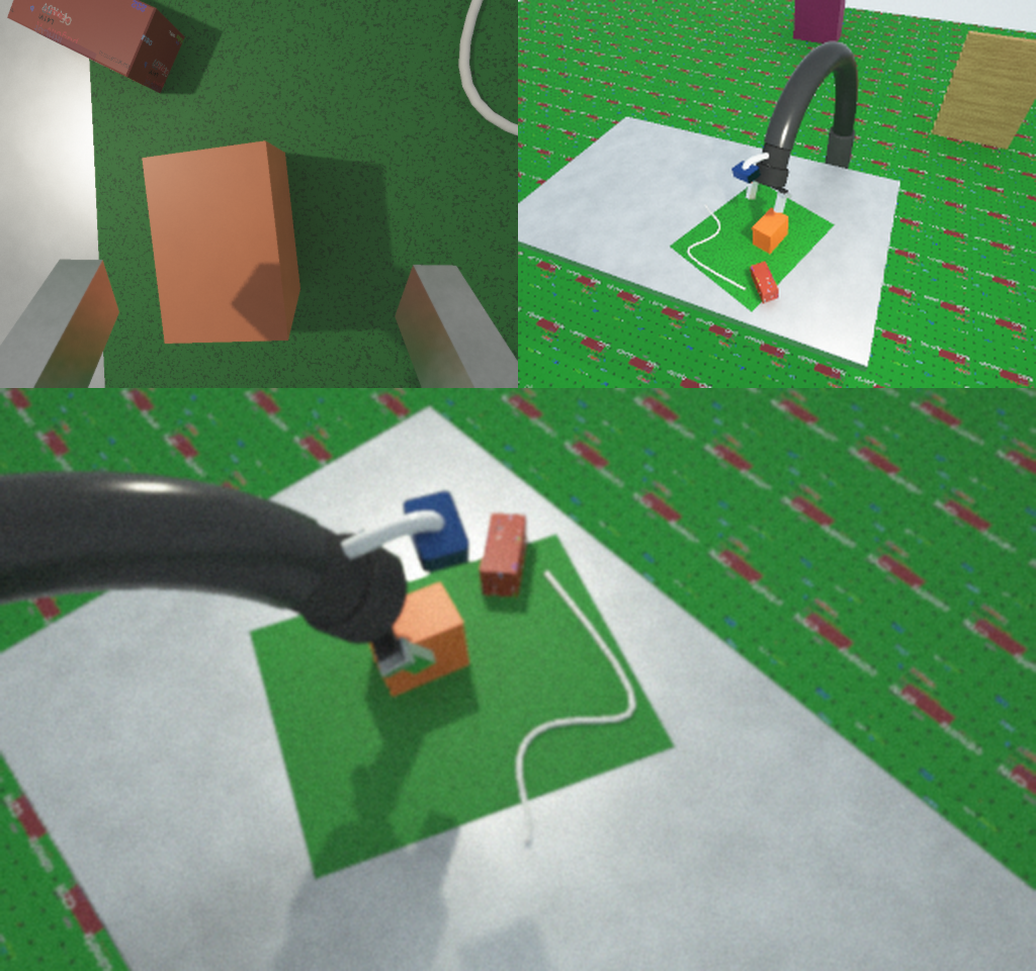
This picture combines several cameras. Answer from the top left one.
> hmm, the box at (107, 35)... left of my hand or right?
For the box at (107, 35), it's left.
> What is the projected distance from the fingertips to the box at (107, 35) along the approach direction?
Something like 0.124 m.
